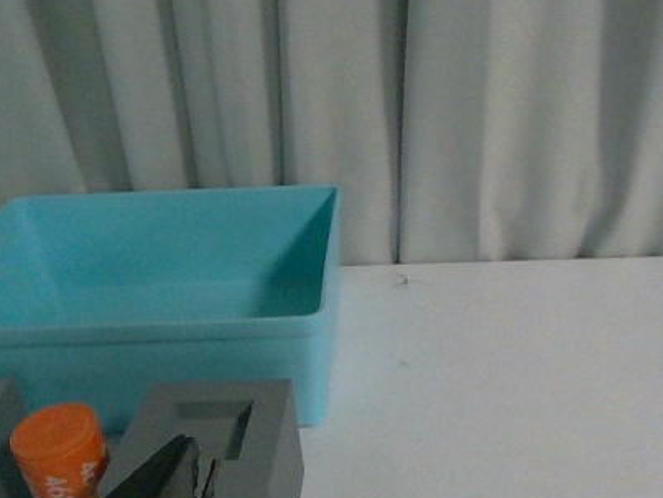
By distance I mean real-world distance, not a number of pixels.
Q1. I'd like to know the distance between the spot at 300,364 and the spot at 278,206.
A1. Roughly 22.3 centimetres in a straight line.

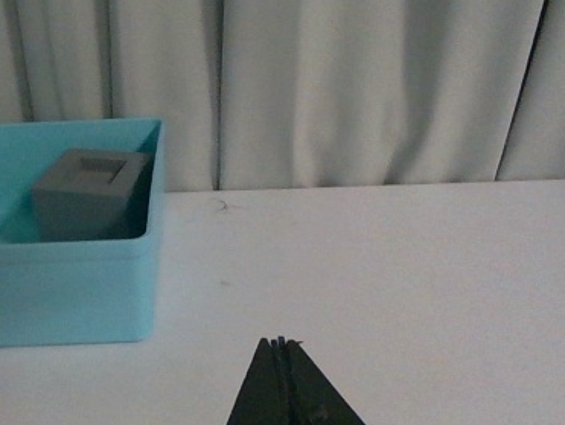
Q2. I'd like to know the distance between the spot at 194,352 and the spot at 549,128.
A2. Roughly 46.4 centimetres in a straight line.

